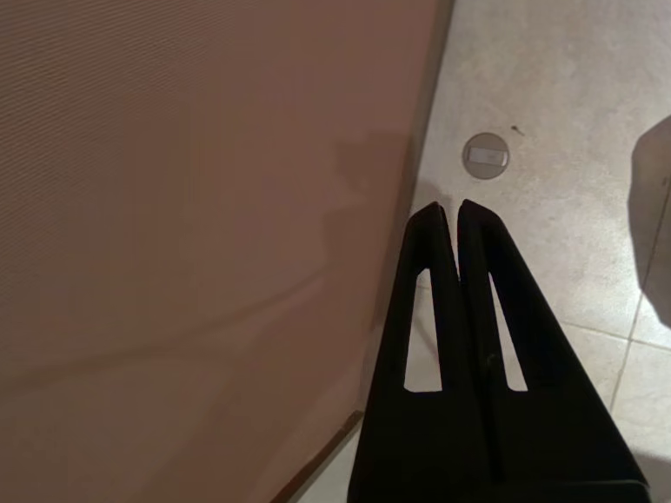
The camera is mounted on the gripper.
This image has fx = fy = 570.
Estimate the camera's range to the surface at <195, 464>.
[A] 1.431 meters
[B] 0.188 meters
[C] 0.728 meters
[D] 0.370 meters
D
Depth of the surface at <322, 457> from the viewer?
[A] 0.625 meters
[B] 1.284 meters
A
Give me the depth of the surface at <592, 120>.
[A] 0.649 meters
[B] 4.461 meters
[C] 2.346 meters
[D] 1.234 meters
A
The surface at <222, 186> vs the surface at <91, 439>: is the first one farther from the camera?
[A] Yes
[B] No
A
